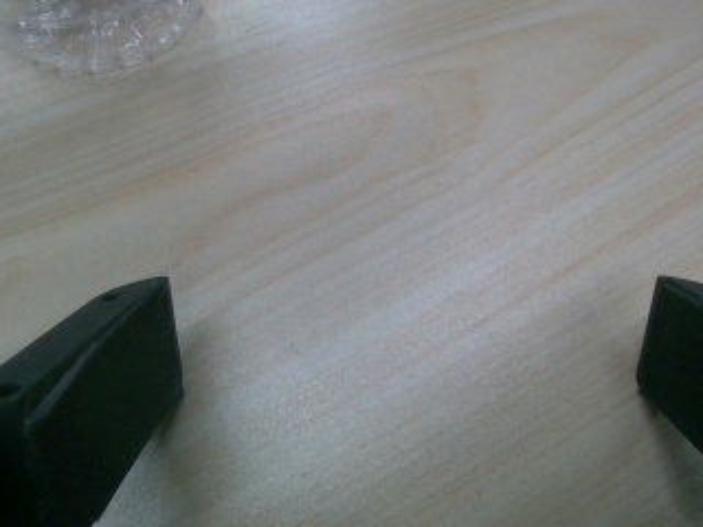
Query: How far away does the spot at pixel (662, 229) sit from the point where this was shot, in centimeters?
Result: Approx. 12.8 centimeters.
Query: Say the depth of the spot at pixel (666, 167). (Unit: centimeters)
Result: Approx. 13.6 centimeters.
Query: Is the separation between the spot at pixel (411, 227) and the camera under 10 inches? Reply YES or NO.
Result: YES.
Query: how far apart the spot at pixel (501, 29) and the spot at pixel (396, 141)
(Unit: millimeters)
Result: Approx. 61 millimeters.
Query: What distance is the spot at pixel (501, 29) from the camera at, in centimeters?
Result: Approx. 16.1 centimeters.
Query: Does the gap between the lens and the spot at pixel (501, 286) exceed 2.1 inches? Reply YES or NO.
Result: YES.
